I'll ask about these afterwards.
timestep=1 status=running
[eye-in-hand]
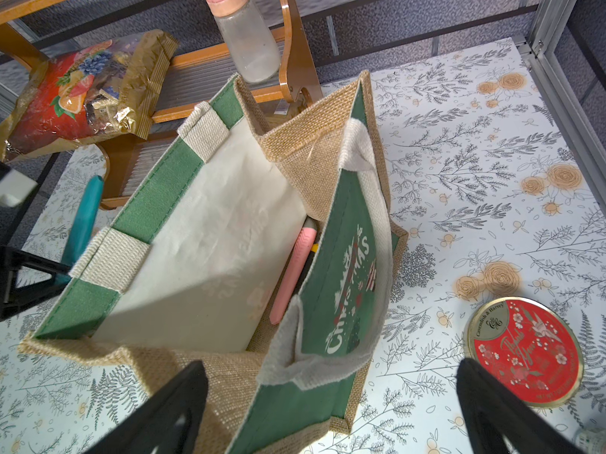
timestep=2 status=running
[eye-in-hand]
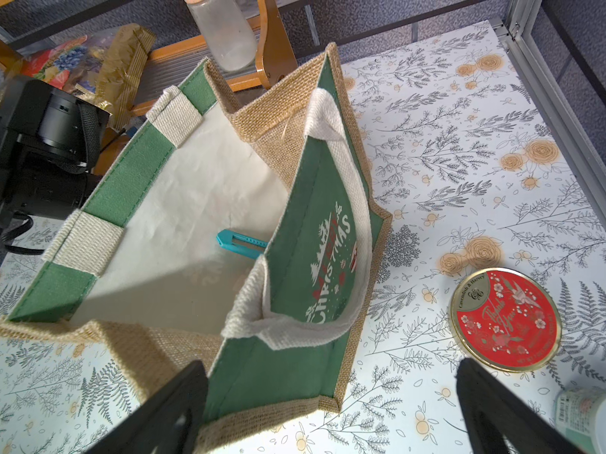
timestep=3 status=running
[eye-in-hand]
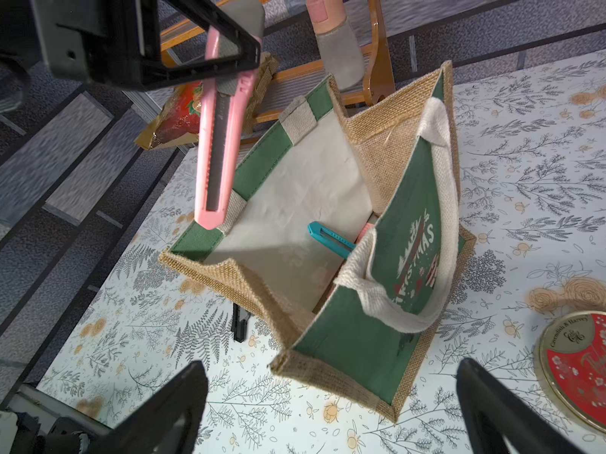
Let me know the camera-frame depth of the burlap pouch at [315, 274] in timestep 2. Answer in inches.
Roughly 7.6 in

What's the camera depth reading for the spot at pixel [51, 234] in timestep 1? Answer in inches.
Roughly 24.9 in

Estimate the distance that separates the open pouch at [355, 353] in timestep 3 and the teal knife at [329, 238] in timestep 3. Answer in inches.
Roughly 6.6 in

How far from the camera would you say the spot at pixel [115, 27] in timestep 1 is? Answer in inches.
Roughly 22.4 in

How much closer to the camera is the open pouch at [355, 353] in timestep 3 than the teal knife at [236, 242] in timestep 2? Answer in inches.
5.7 in

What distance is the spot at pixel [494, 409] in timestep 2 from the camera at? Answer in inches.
Roughly 2.8 in

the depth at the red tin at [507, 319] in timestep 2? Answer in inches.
Roughly 9.6 in

